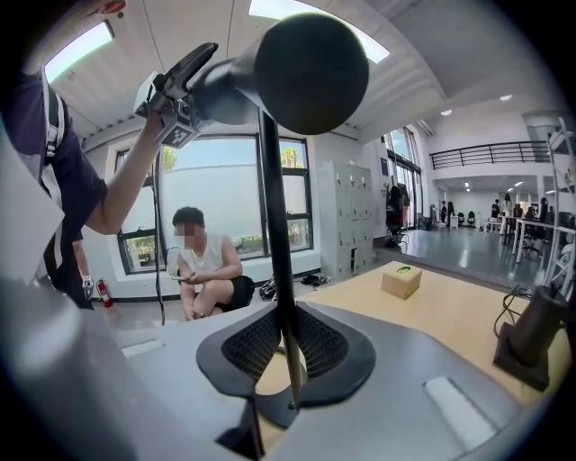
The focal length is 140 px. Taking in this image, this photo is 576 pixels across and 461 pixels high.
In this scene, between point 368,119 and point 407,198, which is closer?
point 368,119

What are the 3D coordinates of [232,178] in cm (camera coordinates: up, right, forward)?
(89.5, -88.5, 202.4)

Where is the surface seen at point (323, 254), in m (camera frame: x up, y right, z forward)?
(-0.348, 0.617, 2.276)

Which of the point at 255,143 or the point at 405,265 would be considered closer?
the point at 405,265

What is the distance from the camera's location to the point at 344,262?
6.558 ft

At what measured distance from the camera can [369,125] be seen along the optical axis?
205.4 centimetres

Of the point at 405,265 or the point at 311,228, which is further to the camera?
the point at 311,228

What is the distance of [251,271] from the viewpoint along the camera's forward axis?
6.631 ft

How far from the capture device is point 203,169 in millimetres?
1848

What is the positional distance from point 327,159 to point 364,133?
1167mm

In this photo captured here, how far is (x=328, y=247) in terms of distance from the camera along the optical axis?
2102 millimetres

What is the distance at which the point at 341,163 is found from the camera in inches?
70.84

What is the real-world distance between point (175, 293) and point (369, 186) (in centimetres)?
351.8

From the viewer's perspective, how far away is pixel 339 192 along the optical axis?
72.03 inches

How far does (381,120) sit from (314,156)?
152.5 cm

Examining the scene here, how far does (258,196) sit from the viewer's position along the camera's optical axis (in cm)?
219.7

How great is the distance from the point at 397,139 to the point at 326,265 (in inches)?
197.50

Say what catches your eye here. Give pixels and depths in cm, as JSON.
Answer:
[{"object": "thin stem", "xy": [273, 198], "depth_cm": 9.1}]
